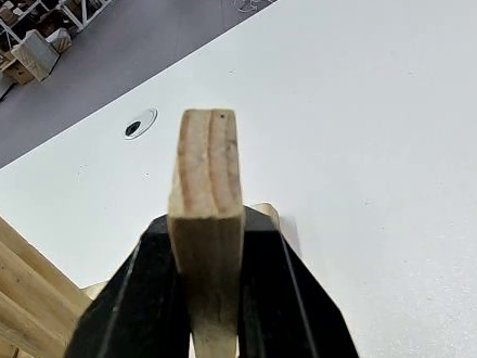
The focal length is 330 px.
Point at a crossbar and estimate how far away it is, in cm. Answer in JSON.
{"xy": [206, 176], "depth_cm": 6.4}
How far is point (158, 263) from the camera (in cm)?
6.8
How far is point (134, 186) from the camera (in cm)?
35.5
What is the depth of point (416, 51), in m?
0.26
